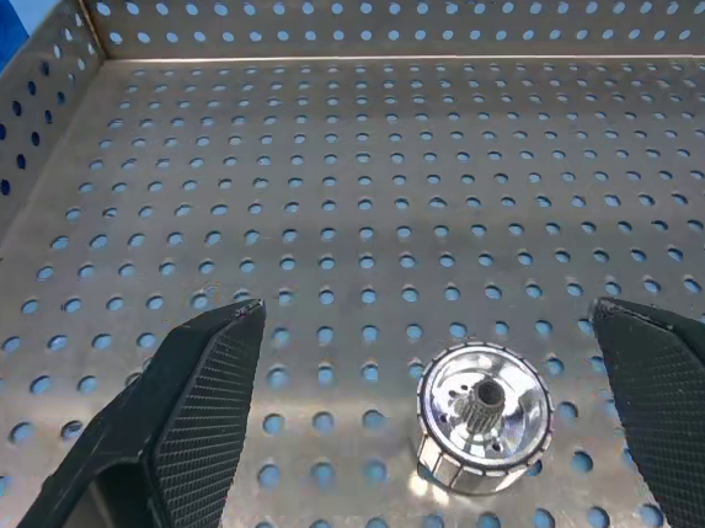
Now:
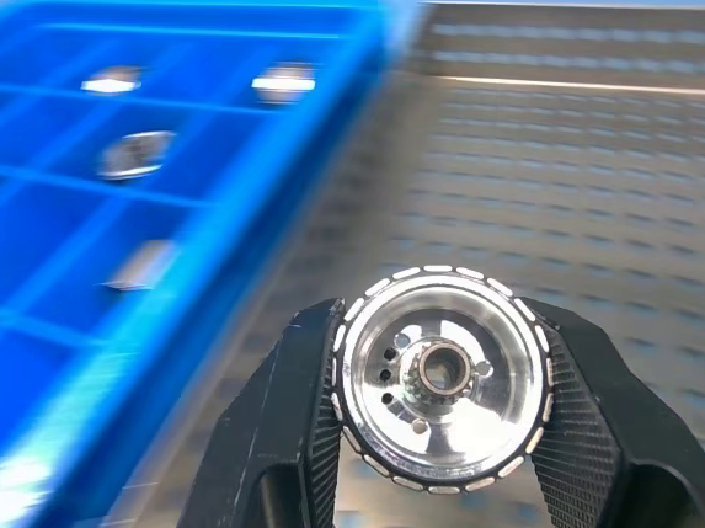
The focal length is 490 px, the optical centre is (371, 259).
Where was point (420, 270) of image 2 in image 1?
moved
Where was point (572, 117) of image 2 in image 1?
[265, 95]
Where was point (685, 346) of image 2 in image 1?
[355, 287]
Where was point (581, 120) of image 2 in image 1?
[273, 97]
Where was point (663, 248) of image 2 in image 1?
[341, 205]
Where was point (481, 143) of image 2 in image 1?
[177, 131]
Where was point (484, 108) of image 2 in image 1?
[179, 96]
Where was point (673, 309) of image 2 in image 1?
[347, 257]
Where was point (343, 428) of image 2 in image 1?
on the gripper
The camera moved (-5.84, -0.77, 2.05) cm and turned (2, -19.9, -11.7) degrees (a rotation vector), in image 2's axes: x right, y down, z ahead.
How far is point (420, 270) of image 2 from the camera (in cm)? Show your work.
Same point in image 1: it moved, so can't triangulate
Depth: about 8.7 cm
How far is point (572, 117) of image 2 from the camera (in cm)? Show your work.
Same point in image 1: (265, 95)
Lens distortion: small
With the camera's turn undone = (265, 95) rotated by (-2, 19.9, 11.7) degrees = (470, 114)
Disparity in x = 470 - 572 = -102 px
Pixels from centre = 470 - 371 = 99 px
Depth = (focal length * move right - pixels from centre * move ahead) / disparity = (490 * (-5.84) - 99 * 2.05) / (-102) = (-2861.6 - 202.95) / (-102) = -3064.55 / (-102) = 30.0 cm
